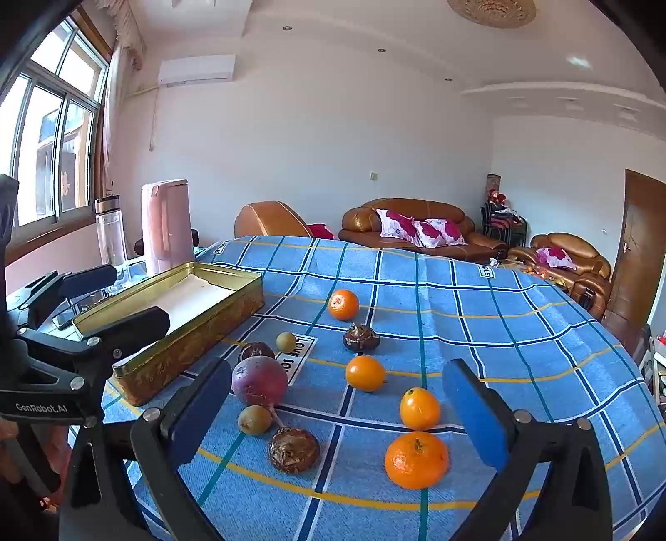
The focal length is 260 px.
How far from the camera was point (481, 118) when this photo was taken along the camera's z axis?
320.3 centimetres

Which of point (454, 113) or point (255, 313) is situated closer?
point (255, 313)

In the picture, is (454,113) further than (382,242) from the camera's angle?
Yes

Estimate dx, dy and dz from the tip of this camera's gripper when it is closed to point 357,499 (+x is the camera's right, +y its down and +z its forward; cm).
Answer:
(1.4, 11.6, 0.6)

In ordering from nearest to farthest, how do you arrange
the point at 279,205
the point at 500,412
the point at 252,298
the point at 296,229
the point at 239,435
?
the point at 500,412
the point at 239,435
the point at 252,298
the point at 296,229
the point at 279,205

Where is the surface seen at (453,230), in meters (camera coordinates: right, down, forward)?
(1.436, -0.682, 2.847)

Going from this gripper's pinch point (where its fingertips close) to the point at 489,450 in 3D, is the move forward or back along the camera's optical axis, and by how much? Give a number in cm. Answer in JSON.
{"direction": "back", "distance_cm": 7.1}

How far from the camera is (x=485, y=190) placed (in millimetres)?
3754

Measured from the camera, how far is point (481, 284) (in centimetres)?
44.7

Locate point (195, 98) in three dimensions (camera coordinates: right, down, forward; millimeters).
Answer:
(-1398, -1874, 1737)

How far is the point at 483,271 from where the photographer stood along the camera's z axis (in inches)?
18.44

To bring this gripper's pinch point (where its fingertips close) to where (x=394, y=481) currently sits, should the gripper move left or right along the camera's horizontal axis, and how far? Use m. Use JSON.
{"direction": "right", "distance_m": 0.041}

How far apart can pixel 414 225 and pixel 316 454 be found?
271.4 cm

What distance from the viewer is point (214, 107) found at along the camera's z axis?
73.49 inches

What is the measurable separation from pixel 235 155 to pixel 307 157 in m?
0.768

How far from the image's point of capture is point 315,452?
160 millimetres

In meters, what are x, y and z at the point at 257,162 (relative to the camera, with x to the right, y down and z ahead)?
(-0.807, -1.261, 2.305)

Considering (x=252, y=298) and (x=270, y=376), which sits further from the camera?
(x=252, y=298)

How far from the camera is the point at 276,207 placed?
155.6cm

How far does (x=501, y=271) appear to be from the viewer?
1.531ft

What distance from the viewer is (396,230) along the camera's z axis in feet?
8.135

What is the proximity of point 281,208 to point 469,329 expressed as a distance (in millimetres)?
1445

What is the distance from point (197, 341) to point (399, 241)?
91.20 inches

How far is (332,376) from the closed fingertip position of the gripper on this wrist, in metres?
0.150

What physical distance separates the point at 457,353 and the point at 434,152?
3645mm

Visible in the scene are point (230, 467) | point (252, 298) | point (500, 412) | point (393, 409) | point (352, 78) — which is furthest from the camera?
point (352, 78)

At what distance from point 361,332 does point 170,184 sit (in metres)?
0.504
